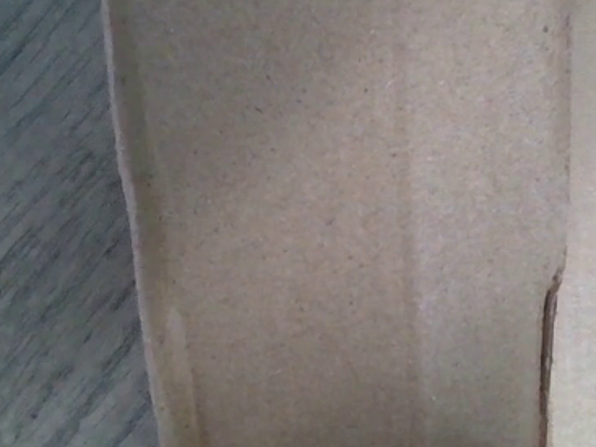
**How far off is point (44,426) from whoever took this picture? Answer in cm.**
16.5 cm

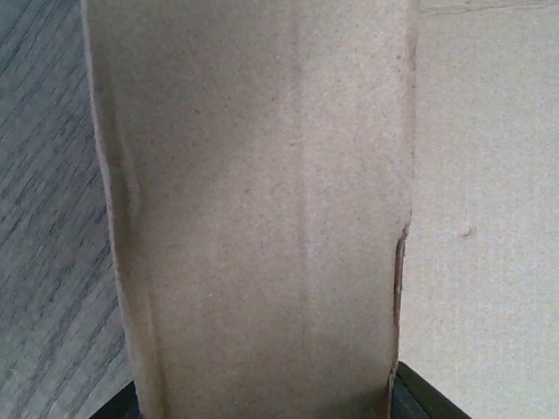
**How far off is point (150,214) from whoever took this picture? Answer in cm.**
6.6 cm

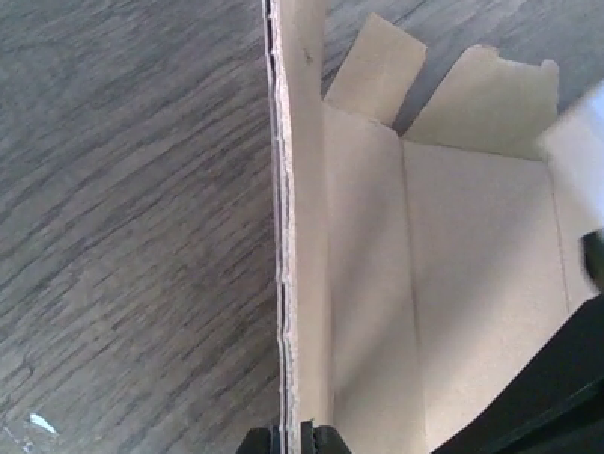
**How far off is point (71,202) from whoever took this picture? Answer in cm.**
23.7 cm

